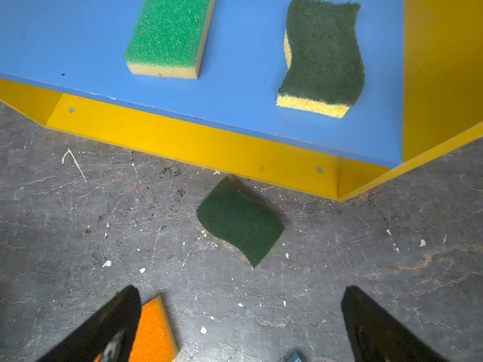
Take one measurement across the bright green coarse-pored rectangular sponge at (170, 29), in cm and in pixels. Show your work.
Actual size: about 6.9 cm
Edges: (136, 22), (206, 38)
Size in pixels = sqrt((206 - 136)^2 + (38 - 22)^2) = 72 px
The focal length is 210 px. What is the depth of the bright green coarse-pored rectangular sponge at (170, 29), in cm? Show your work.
Distance from the camera = focal length * actual size / size in pixels = 210 * 6.9 / 72 = 20.1 cm
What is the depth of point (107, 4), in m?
0.24
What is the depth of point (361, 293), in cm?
8.3
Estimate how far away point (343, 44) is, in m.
0.19
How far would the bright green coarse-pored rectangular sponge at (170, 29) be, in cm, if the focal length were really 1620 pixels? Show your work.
Distance from the camera = focal length * actual size / size in pixels = 1620 * 6.9 / 72 = 155.2 cm
